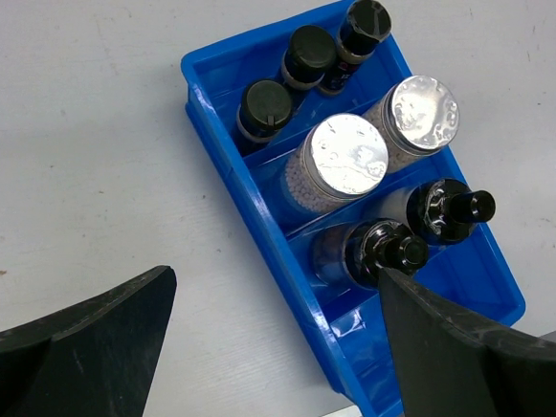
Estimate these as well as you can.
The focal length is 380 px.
> does the gripper need to shift right to line up with the blue tray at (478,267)
[A] Yes
[B] No
[A]
> does the gripper need to shift right to line up with the whitish black-capped bottle at (349,252)
[A] No
[B] Yes
[B]
> fingertips to the blue tray, forward component along the approach axis only?
[A] 137 mm
[B] 216 mm
[C] 86 mm
[A]
> Along the tool's pointing axis, how far past the tip is the whitish black-capped bottle at (349,252)?
[A] 97 mm
[B] 174 mm
[A]
